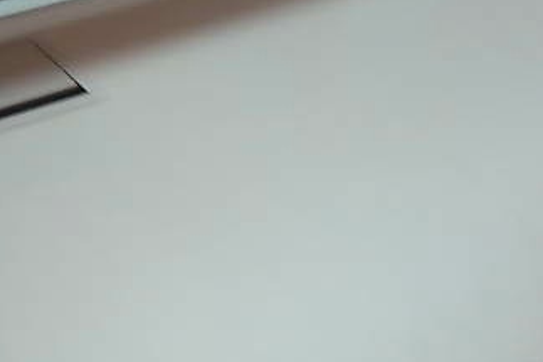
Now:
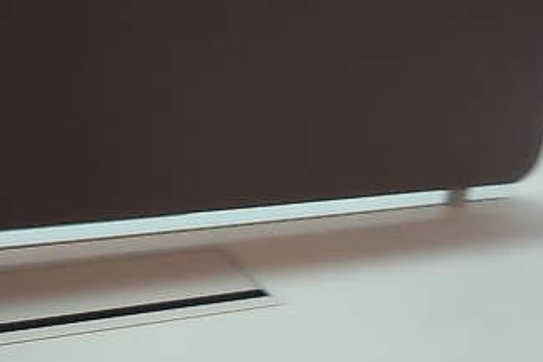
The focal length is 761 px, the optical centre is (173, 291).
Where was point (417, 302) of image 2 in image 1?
[235, 77]
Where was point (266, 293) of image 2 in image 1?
[84, 90]
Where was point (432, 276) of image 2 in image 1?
[251, 45]
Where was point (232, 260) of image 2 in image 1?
[47, 51]
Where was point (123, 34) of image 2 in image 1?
out of view
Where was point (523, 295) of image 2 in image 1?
[336, 54]
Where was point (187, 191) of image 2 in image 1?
out of view
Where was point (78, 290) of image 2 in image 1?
out of view
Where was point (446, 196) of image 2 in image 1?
out of view
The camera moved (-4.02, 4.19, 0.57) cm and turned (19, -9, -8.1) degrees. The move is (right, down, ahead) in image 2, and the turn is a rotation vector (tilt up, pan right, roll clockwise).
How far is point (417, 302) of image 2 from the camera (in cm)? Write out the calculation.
Match in image 1: (235, 77)
Lens distortion: small
Without the rotation = (235, 77) rotated by (-19, 9, 8.1) degrees = (366, 351)
Parallax in x = 366 - 417 = -51 px
Pixels from centre = 366 - 173 = 193 px
Depth = (focal length × move right - pixels from centre × move ahead) / parallax = (761 × (-4.02) - 193 × 0.57) / (-51) = (-3059.22 - 110.01) / (-51) = -3169.23 / (-51) = 62.1 cm
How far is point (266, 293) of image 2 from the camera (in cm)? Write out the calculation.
Match in image 1: (84, 90)
Lens distortion: small
Without the rotation = (84, 90) rotated by (-19, 9, 8.1) degrees = (216, 345)
Parallax in y = 345 - 293 = 52 px
Pixels from centre = 345 - 291 = 54 px
Depth = (focal length × move down - pixels from centre × move ahead) / parallax = (761 × 4.19 - 54 × 0.57) / 52 = (3188.59 - 30.78) / 52 = 3157.81 / 52 = 60.7 cm
